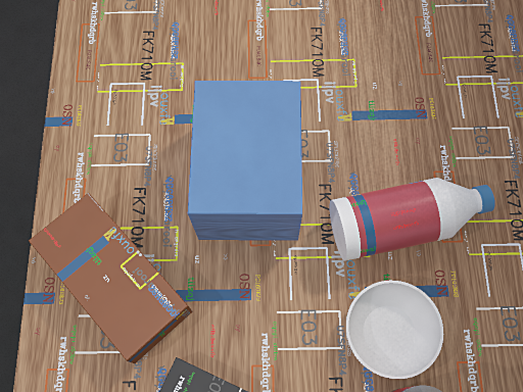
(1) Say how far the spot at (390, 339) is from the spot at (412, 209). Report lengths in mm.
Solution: 140
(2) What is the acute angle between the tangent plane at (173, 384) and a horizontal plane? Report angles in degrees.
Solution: 0
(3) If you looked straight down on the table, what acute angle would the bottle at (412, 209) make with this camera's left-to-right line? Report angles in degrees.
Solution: 12
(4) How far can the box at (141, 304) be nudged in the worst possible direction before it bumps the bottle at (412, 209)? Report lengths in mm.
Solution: 171
